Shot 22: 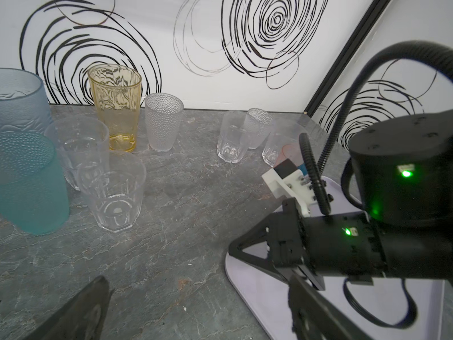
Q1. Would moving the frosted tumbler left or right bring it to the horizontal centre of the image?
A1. right

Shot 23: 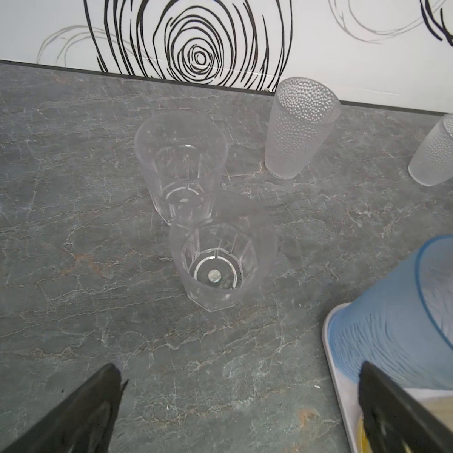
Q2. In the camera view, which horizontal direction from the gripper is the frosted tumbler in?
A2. right

